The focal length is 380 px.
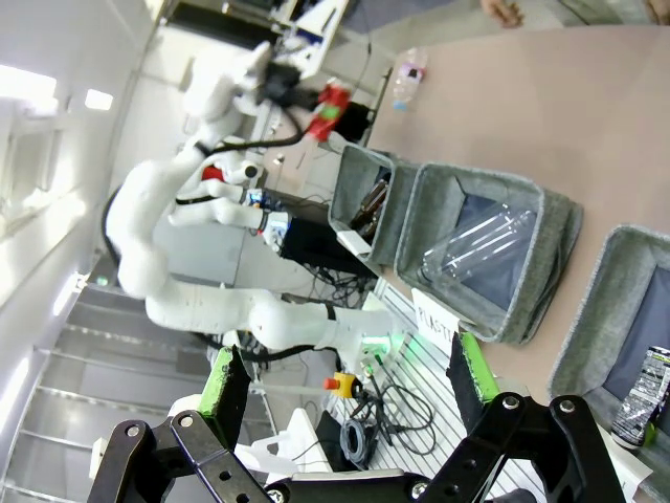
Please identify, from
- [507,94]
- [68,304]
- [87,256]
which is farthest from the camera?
[87,256]

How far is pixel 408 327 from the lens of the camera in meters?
0.979

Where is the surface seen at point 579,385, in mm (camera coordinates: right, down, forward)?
(304, 155, 389)

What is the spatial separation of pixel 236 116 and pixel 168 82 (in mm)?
4982

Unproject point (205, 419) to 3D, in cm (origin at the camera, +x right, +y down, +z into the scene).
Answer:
(-3.8, 4.7, 10.3)

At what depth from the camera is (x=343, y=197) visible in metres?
0.991

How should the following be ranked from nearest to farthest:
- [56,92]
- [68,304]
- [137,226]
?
1. [137,226]
2. [56,92]
3. [68,304]

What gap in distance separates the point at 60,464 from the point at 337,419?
7.747ft

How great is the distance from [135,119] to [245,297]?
508.3cm

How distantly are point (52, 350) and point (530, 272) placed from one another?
3778 mm

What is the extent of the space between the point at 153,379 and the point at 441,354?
308.4 cm

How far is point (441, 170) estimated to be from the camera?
0.646 meters

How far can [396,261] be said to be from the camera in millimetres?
696

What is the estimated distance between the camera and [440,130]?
784mm

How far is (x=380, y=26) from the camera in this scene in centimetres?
336.6

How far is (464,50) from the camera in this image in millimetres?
743

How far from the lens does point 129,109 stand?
4601mm

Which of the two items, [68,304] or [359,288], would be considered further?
[68,304]

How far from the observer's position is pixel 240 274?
17.719 ft

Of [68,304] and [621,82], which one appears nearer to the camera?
[621,82]

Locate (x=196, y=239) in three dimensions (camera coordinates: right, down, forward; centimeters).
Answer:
(-189.3, -28.2, 500.5)

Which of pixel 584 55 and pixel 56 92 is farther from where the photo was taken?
pixel 56 92

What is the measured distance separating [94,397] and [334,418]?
8.175 ft
